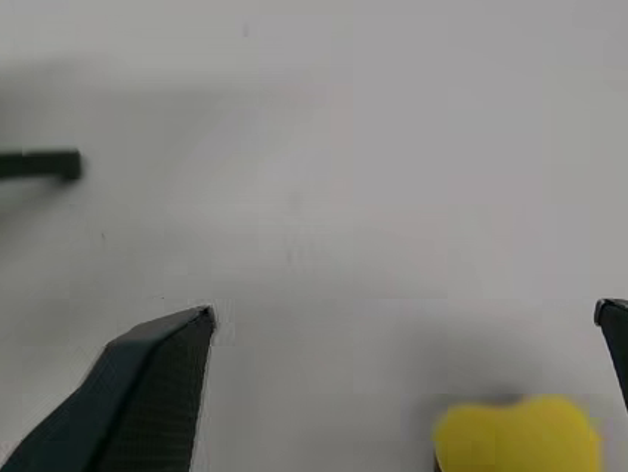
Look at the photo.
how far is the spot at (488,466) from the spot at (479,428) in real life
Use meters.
Approx. 0.009 meters.

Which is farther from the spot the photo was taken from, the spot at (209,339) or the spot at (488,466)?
The spot at (488,466).

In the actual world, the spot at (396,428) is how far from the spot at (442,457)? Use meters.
Approx. 0.018 meters.

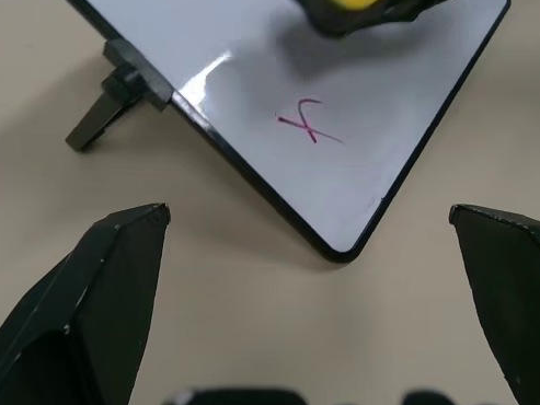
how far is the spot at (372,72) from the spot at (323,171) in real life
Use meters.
Approx. 0.063 meters.

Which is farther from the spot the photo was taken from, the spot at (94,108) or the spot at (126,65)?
The spot at (94,108).

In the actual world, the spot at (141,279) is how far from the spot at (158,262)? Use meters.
Approx. 0.012 meters.

